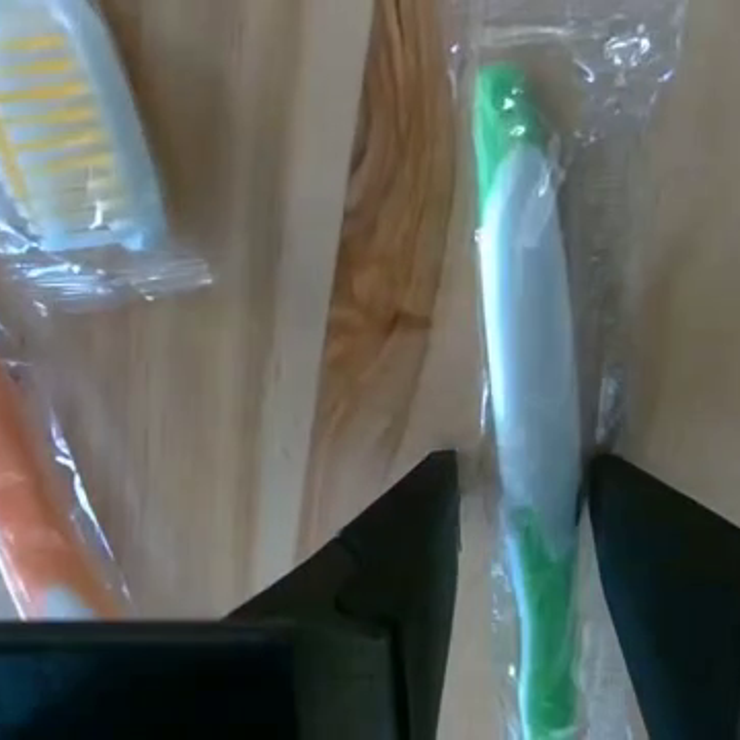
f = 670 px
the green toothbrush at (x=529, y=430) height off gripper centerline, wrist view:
up by 1.5 cm
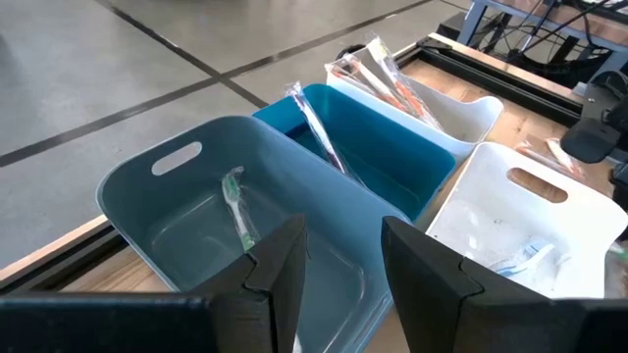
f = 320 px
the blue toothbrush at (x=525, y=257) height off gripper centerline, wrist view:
down by 12.8 cm
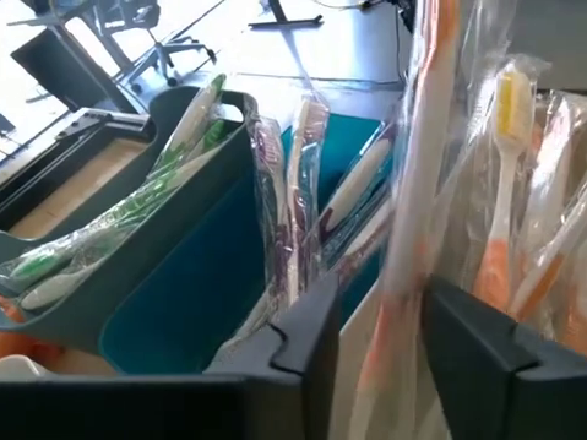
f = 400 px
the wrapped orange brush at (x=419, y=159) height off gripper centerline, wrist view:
up by 3.5 cm
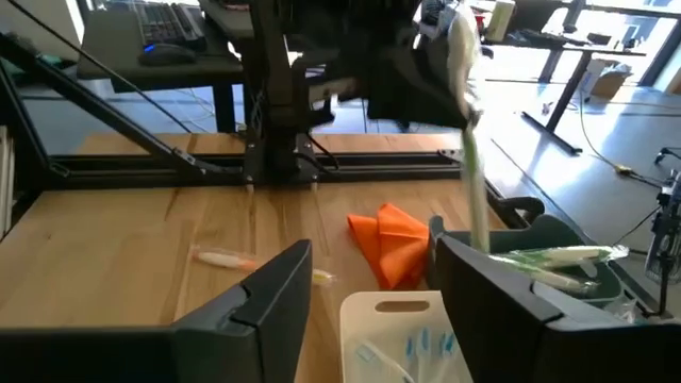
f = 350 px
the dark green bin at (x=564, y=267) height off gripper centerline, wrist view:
down by 18.3 cm
